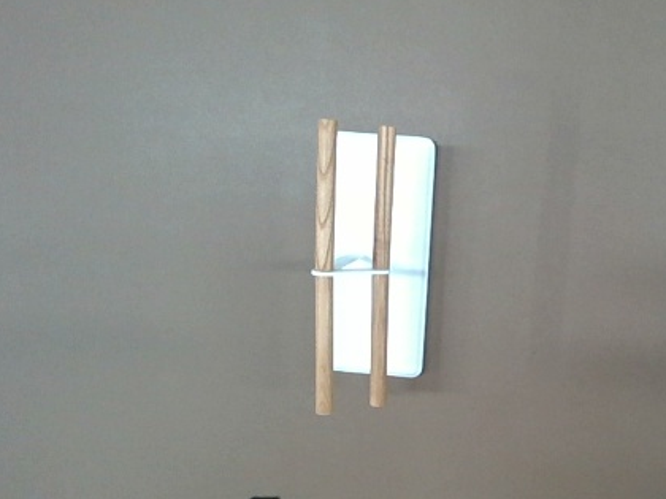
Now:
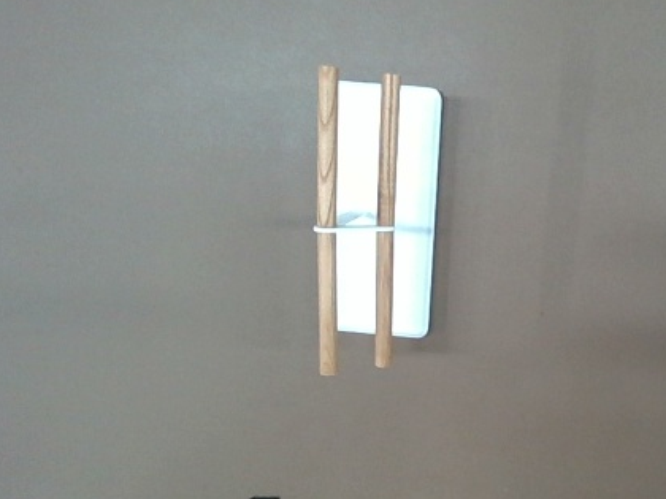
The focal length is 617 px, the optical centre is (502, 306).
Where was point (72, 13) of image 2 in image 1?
[84, 69]
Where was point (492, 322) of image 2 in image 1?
[484, 361]
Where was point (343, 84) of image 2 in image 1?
[341, 135]
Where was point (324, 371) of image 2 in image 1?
[320, 410]
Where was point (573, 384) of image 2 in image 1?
[564, 422]
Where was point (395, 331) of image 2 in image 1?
[390, 371]
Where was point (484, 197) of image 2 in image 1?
[476, 240]
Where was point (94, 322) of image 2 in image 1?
[94, 363]
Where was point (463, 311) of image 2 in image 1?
[457, 351]
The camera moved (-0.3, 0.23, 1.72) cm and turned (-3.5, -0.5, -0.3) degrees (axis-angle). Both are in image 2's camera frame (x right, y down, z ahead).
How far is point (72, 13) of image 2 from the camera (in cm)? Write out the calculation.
In image 1: (84, 69)
Lens distortion: small
Without the rotation = (84, 69) rotated by (3.5, 0.5, 0.3) degrees = (82, 24)
Parallax in y = 24 − 13 = 11 px
Pixels from centre = 24 − 306 = -282 px
Depth = (focal length × move down − pixels from centre × move ahead) ÷ parallax = (617 × 0.23 − (-282) × 1.72) ÷ 11 = (141.91 − (-485.04)) ÷ 11 = 626.95 ÷ 11 = 57.0 cm
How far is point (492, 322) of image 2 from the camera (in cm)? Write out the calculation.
In image 1: (484, 361)
Lens distortion: small
Without the rotation = (484, 361) rotated by (3.5, 0.5, 0.3) degrees = (489, 323)
Parallax in x = 489 − 492 = -3 px, too small to triangulate
Depth by eye ≈ 61.8 cm
